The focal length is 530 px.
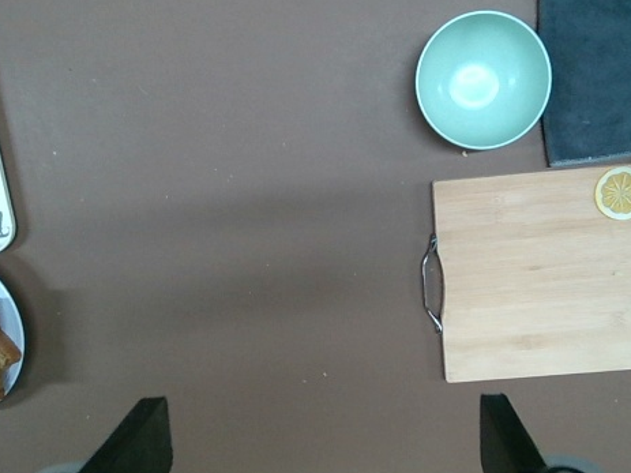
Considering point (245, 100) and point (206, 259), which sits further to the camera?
point (206, 259)

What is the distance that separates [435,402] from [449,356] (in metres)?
0.06

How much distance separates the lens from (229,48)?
0.57 meters

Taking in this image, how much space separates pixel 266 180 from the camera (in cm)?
59.3

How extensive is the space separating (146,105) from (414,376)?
0.43 m

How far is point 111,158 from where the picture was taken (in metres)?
0.61

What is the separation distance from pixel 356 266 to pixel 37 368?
0.41 meters

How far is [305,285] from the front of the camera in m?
0.61

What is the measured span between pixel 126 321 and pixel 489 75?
0.50 meters

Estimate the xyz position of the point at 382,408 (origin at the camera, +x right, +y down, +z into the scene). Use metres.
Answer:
(0.081, 0.205, 0.636)

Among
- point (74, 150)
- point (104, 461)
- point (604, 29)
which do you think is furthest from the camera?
point (74, 150)

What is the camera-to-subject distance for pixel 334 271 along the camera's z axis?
60.7cm

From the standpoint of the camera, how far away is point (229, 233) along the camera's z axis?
610 millimetres

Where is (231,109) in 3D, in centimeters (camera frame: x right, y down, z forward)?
(-9.1, -13.9, 58.1)

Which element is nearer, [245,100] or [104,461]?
[104,461]

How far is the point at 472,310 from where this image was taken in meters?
0.59

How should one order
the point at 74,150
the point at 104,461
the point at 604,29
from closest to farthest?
the point at 104,461, the point at 604,29, the point at 74,150

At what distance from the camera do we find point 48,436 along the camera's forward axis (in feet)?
2.26

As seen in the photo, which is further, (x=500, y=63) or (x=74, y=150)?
(x=74, y=150)

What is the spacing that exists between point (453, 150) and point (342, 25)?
7.06 inches

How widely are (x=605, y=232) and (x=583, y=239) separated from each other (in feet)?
0.08

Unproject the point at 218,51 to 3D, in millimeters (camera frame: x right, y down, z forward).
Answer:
(-103, -200, 569)

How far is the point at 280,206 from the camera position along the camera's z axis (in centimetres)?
59.8
